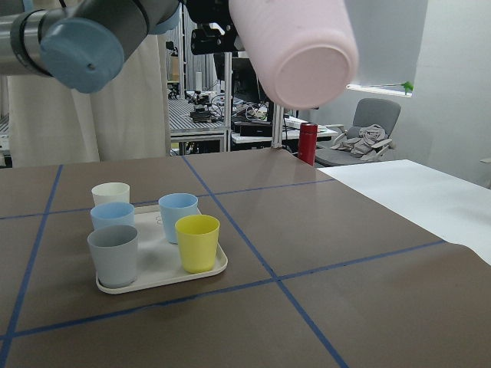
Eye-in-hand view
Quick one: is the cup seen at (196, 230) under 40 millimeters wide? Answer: no
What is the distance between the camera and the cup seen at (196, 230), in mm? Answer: The camera is 637 millimeters from the cup seen at (196, 230).
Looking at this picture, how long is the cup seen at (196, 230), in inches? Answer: My estimate is 4.0 inches.
